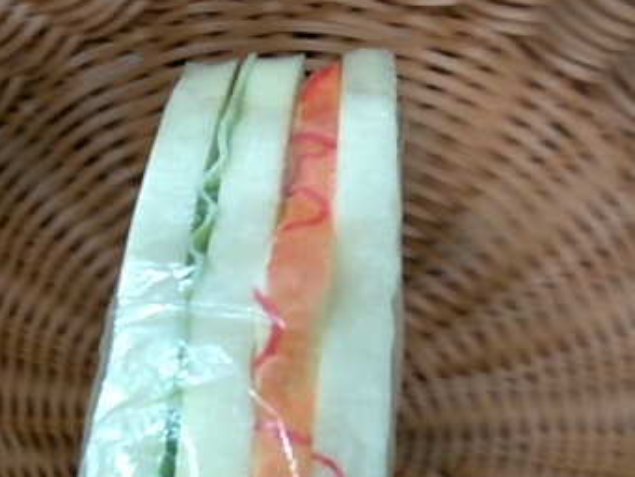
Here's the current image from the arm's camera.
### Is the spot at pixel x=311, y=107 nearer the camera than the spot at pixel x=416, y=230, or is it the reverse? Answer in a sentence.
The spot at pixel x=311, y=107 sits closer.

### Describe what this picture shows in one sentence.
A plastic-wrapped sandwich-like item with pale layers and green and orange fillings lies in a brown woven wicker basket.

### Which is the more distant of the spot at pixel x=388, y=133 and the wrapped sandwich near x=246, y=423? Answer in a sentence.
The spot at pixel x=388, y=133 is more distant.

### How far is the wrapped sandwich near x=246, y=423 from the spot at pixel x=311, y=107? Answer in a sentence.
It comes to 6.7 cm.

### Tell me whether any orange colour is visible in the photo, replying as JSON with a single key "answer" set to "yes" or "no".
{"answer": "yes"}

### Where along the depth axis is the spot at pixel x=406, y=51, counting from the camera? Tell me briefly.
18.0 cm from the camera.

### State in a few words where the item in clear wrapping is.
in the wicker basket

